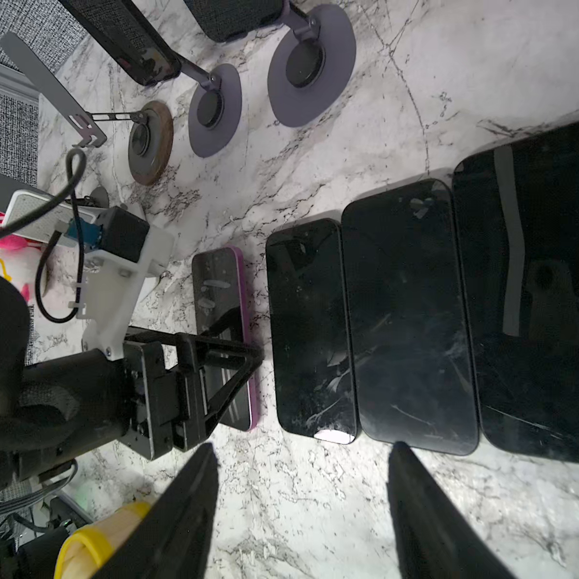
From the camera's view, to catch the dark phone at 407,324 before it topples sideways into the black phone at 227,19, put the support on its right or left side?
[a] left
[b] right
[a] left
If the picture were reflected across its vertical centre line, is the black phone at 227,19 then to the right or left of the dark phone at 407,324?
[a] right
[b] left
[a] right
